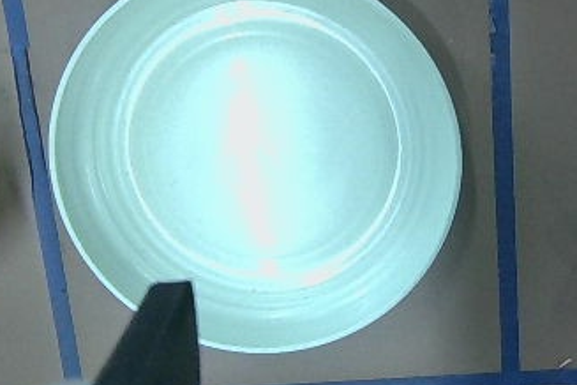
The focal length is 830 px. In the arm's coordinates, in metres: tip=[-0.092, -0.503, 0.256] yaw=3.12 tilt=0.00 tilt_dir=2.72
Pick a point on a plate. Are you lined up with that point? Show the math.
Plate: at (254, 135)
Going straight down, the gripper lands at: (418, 73)
Offset right in the picture ≈ -0.082 m
Offset up in the picture ≈ -0.033 m
Picture right, in the arm's axes = (cos(yaw), sin(yaw)) = (cos(3.12), sin(3.12)) = (-1.000, 0.022)
Picture up, in the arm's axes = (-sin(yaw), cos(yaw)) = (-0.022, -1.000)
Move = offset right * picture right + offset up * picture up = -0.082 * (-1.000, 0.022) + (-0.033) * (-0.022, -1.000) = (0.083, 0.031) m
Goal = tip + move = (-0.092, -0.503) + (0.083, 0.031) = (-0.009, -0.472) m
Distance to move = sqrt(0.083^2 + 0.031^2) = 0.089 m
Lined up (within 0.02 m)? 0.089 >= 0.02, so no
